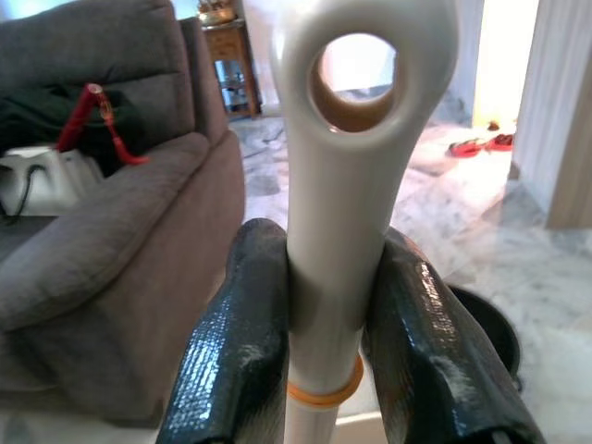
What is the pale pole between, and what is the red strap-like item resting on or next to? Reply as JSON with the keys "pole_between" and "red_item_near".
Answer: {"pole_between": "two dark gripper fingers", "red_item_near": "grey sofa"}
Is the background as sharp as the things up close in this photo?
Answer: No, the background looks softer and blurrier than the things up close.
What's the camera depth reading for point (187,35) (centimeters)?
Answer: 109.6 cm
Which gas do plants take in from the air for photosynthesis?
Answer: Carbon dioxide
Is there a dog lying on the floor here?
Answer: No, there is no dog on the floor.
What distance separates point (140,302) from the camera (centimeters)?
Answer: 80.4 cm
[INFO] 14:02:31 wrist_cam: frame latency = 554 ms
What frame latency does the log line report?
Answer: The log line reports a frame latency of 554 ms.
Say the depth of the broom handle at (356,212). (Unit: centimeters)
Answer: 6.8 cm
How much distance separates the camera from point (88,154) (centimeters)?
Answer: 95.8 cm
